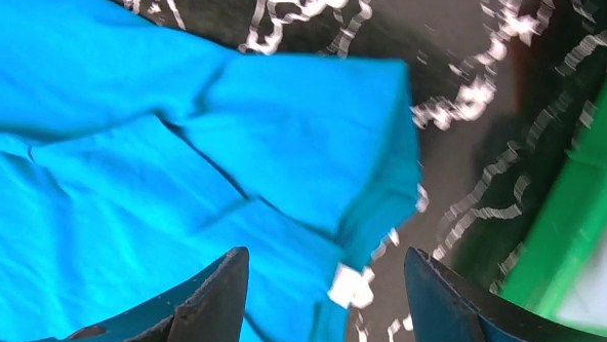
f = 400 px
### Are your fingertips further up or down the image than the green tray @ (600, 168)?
Down

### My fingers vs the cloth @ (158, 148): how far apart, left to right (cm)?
10.3 cm to the left

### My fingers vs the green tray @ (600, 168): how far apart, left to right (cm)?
15.8 cm to the right

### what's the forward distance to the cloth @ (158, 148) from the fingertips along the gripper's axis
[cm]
About 10.3 cm

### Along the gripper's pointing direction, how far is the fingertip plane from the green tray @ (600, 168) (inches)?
About 3.2 in

